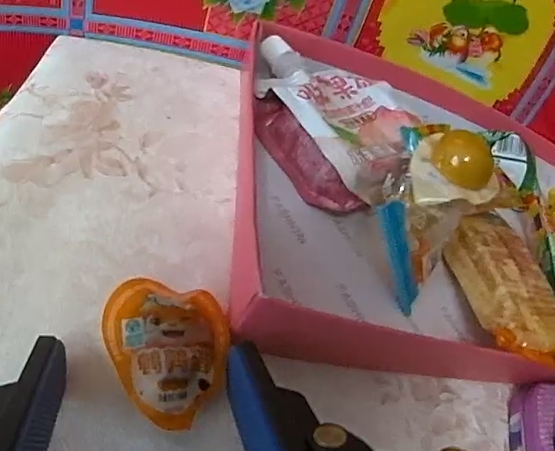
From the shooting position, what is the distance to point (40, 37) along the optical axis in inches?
8.57

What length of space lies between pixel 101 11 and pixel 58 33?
0.032 m

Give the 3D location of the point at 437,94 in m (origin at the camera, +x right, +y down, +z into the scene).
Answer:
(0.106, -0.080, 0.261)

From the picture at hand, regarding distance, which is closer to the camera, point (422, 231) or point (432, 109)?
point (422, 231)

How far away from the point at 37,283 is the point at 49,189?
0.041 meters

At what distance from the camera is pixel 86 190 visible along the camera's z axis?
0.497 ft

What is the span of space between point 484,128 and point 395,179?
0.147 m

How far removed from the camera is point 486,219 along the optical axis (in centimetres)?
18.9

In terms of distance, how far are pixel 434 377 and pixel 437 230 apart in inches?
2.17

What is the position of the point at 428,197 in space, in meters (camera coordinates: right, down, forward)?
(0.057, -0.010, 0.158)

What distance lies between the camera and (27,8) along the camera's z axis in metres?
0.202

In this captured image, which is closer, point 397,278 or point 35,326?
point 35,326

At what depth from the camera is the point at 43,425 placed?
82 millimetres

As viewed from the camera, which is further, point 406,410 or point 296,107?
point 296,107

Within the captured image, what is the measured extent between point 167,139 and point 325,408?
0.126 meters

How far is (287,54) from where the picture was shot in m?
0.214

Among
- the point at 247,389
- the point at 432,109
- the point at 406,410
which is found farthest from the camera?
the point at 432,109

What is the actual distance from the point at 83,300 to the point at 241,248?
0.172 feet

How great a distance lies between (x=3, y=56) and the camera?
221mm

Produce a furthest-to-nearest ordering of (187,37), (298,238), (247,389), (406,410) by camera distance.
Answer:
(187,37), (298,238), (406,410), (247,389)

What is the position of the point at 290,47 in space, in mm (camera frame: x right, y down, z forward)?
(12, -98, 234)

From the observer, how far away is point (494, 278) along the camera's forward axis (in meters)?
0.159

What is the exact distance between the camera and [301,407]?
0.093m
